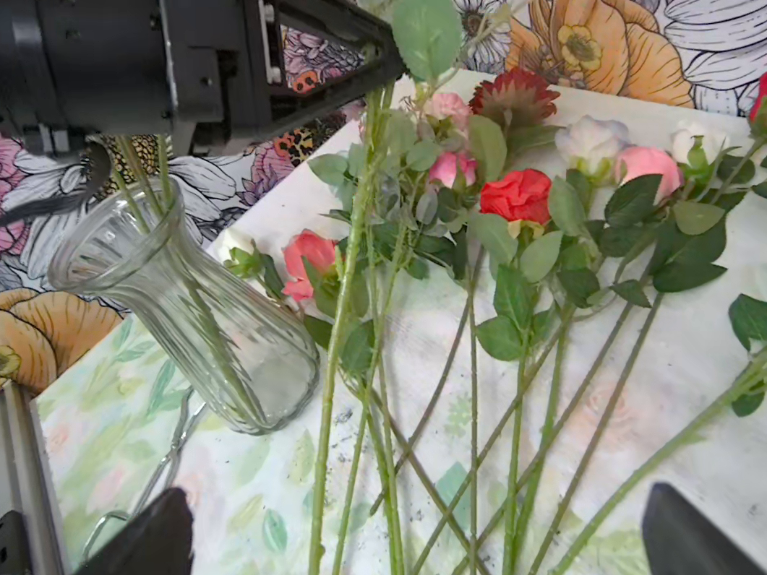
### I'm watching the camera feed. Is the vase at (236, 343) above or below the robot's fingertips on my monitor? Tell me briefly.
The vase at (236, 343) appears above the robot's fingertips in the photo.

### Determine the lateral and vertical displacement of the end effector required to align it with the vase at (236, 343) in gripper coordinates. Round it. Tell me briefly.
It's 14 cm to the left and 16 cm down.

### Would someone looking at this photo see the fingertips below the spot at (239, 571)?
No.

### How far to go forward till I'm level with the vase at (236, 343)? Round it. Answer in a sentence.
Depth-wise, along the approach, the vase at (236, 343) lies in front of the fingers by 24 cm.

